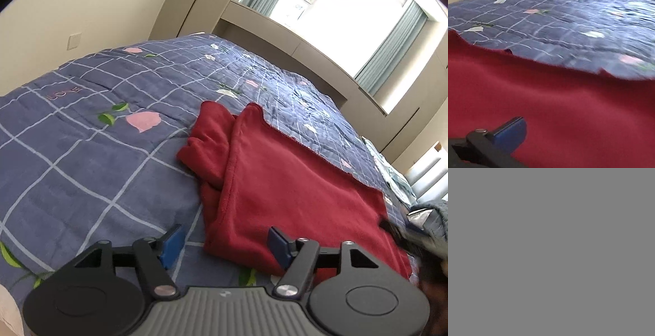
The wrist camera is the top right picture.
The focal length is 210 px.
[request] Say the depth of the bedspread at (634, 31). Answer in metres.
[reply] 0.506 metres
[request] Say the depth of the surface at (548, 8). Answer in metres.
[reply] 0.644 metres
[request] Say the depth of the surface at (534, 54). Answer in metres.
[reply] 0.386 metres
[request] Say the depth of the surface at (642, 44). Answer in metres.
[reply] 0.428 metres
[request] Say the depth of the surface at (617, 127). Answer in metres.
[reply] 0.212 metres
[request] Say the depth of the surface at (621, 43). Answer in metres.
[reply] 0.426 metres
